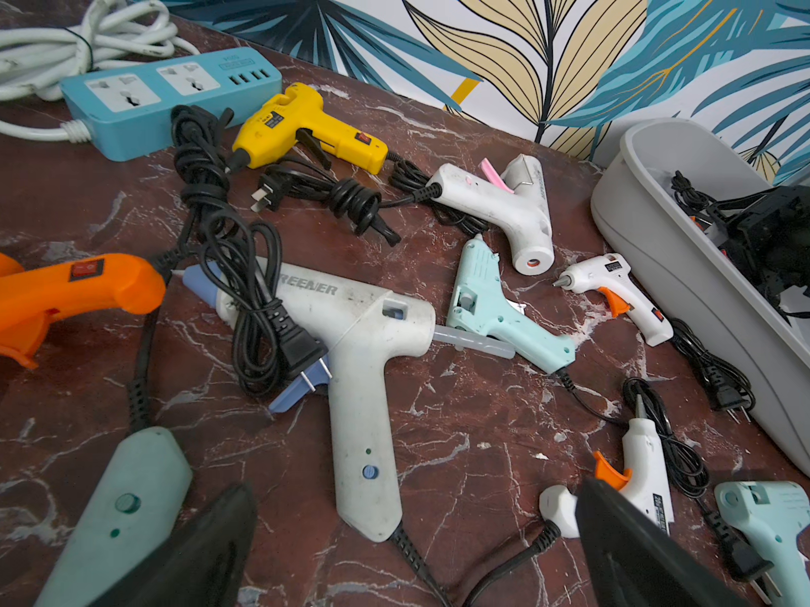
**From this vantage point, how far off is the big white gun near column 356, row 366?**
21.4 cm

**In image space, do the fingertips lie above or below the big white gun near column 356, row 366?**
below

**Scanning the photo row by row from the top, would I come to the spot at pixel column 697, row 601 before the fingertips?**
no

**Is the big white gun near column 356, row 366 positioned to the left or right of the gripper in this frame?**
left

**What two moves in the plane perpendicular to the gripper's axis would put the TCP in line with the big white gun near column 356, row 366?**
left 3.7 cm, then down 4.3 cm

